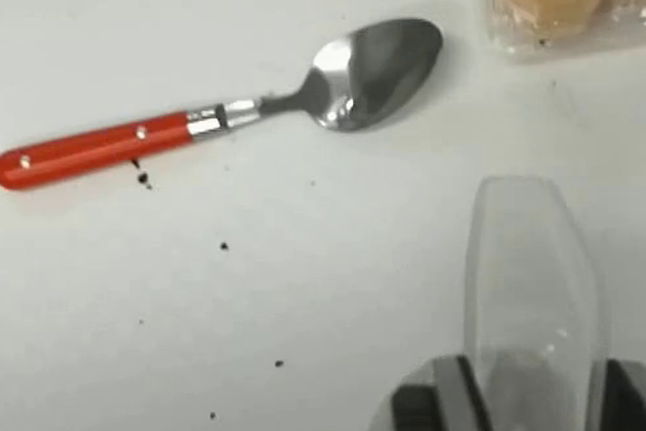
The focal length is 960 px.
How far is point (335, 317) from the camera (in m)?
0.378
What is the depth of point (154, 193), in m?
0.394
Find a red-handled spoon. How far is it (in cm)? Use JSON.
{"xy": [162, 130], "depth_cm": 38.8}
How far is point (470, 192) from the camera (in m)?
0.376
